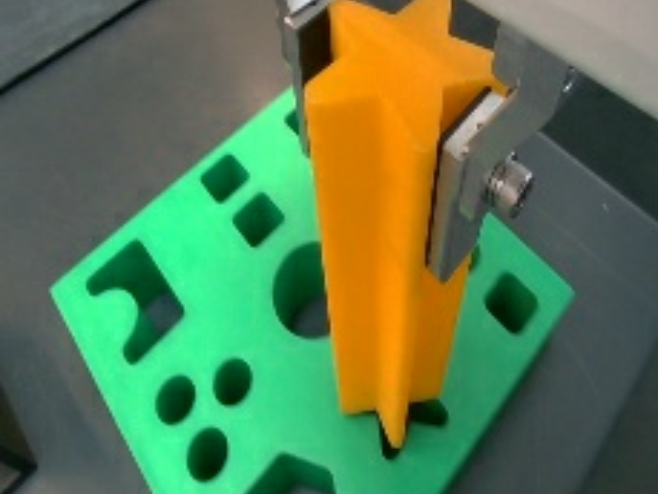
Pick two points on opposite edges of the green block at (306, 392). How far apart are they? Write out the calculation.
True size ≈ 24.3 cm
Endpoints: (96, 250), (445, 487)
Size in the image = √((445 − 96)² + (487 − 250)²) = 422 px
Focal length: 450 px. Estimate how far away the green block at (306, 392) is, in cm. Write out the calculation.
Distance = focal length × true size / size in the image = 450 × 24.3 / 422 = 25.9 cm
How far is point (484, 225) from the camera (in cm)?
29.2
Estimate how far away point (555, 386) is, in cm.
30.0
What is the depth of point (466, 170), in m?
0.106
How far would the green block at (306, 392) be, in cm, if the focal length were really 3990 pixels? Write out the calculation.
Distance = focal length × true size / size in the image = 3990 × 24.3 / 422 = 229.8 cm
